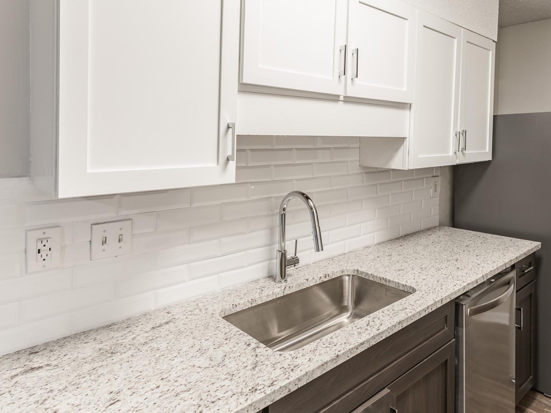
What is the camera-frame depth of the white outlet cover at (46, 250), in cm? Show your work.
Edges: (43, 228), (43, 271)
Physical size parallel to the image plane ≈ 11.8 cm
Apparent size = 271 − 228 = 43 px
Focal length ≈ 440 px
Depth = focal length × physical size / apparent size = 440 × 11.8 / 43 = 120.7 cm
